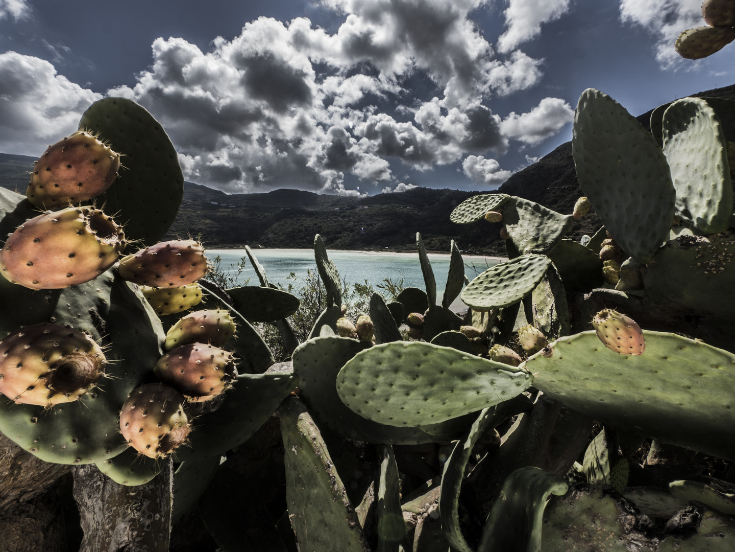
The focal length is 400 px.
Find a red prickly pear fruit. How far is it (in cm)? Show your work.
Pixel: (72, 171)
Edge pixels: (26, 197), (112, 150)
Size in the image = √((112 - 26)² + (197 - 150)²) = 98 px
Real size ≈ 7.5 cm
Distance from the camera = focal length · real size / size in the image = 400 · 7.5 / 98 = 30.6 cm
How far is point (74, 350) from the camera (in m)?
0.269
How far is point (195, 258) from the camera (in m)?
0.335
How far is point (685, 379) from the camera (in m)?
0.349
